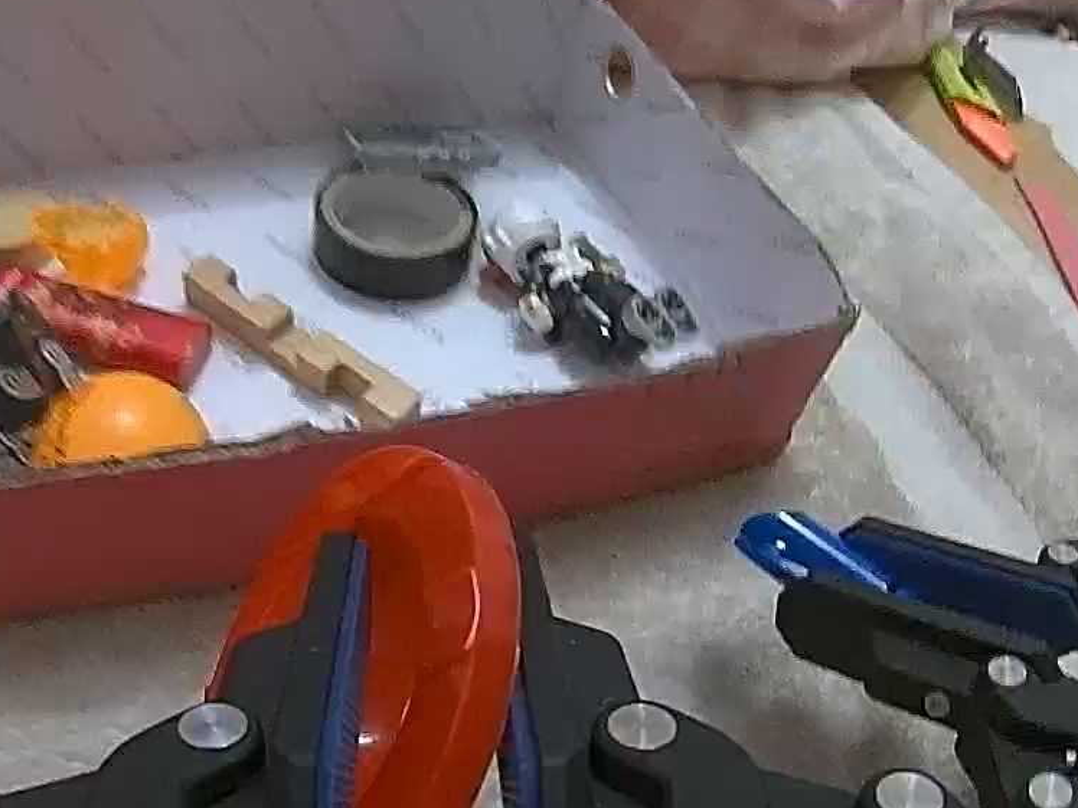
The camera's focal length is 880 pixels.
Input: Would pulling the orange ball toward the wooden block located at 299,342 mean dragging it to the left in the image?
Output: no
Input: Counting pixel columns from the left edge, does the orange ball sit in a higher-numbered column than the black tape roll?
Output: no
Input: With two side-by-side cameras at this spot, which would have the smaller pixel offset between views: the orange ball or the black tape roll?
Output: the black tape roll
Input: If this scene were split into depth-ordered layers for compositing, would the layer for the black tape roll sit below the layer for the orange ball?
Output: yes
